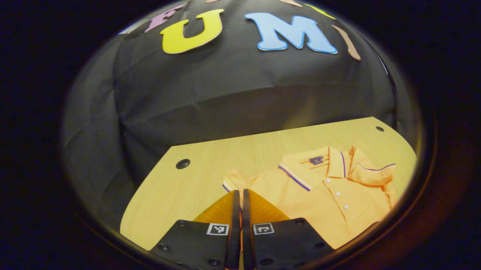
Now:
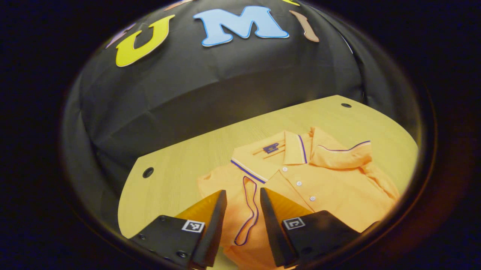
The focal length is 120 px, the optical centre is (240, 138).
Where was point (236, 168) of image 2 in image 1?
[283, 174]
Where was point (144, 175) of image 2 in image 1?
[177, 166]
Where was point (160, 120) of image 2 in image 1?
[205, 114]
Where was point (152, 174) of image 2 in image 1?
[187, 166]
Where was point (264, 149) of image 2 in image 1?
[310, 160]
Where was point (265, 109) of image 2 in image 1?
[310, 121]
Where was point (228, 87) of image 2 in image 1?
[280, 94]
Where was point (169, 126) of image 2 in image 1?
[213, 122]
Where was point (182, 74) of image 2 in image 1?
[236, 73]
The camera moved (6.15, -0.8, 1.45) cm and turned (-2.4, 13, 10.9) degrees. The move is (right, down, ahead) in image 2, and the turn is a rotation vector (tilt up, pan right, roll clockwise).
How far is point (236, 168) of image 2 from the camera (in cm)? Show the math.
Match in image 1: (283, 174)
Lens distortion: too large to triangulate
Depth ≈ 24.7 cm
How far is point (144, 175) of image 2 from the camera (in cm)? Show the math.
Match in image 1: (177, 166)
Lens distortion: too large to triangulate
Depth ≈ 30.2 cm
